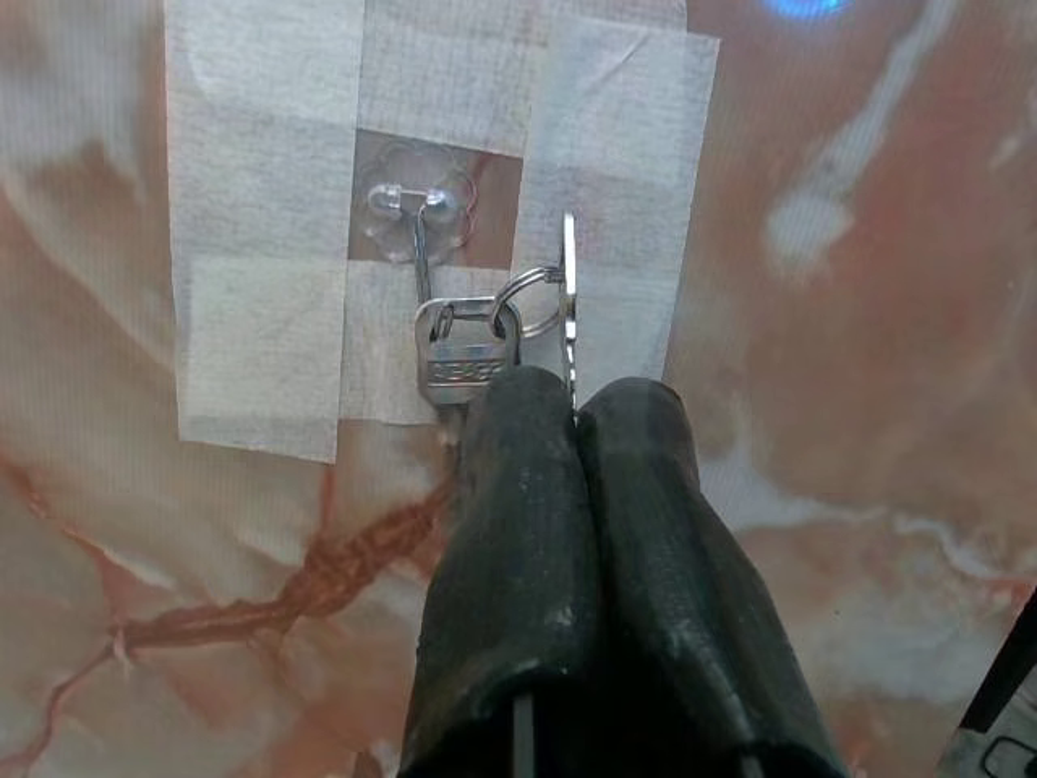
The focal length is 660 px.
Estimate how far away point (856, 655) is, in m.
0.161
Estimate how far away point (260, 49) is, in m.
0.105
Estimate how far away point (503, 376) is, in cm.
11.4
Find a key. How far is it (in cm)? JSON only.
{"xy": [459, 365], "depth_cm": 12.7}
